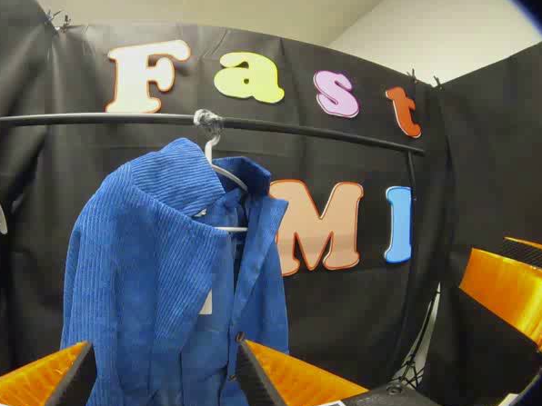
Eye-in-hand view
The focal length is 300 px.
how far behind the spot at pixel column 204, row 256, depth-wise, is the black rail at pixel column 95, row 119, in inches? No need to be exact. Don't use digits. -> Three inches
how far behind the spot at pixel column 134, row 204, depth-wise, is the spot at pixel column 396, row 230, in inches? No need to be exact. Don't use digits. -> Twenty-seven inches
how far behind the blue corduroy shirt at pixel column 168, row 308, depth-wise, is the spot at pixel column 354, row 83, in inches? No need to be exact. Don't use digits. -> Thirty-three inches
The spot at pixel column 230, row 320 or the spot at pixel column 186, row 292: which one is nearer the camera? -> The spot at pixel column 186, row 292
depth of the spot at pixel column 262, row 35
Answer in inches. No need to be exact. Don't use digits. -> Forty inches
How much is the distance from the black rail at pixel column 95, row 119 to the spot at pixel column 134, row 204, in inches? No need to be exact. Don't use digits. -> Eight inches
